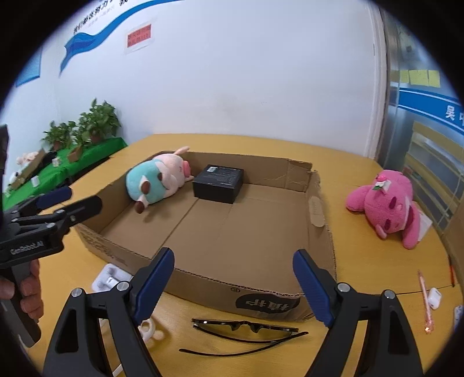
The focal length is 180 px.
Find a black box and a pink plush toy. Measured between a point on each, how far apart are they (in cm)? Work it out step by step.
Black box: at (218, 184), depth ≈ 39.7 cm
Pink plush toy: at (179, 168), depth ≈ 42.3 cm
Offset in the image plane ≈ 10.8 cm
Depth offset = 42.3 - 39.7 = 2.6 cm
Total distance = √(offset in the image plane² + depth offset²) = √(10.8² + 2.6²) = 11.1 cm
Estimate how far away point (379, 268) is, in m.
0.241
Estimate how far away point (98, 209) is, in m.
0.133
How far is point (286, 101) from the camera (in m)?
0.766
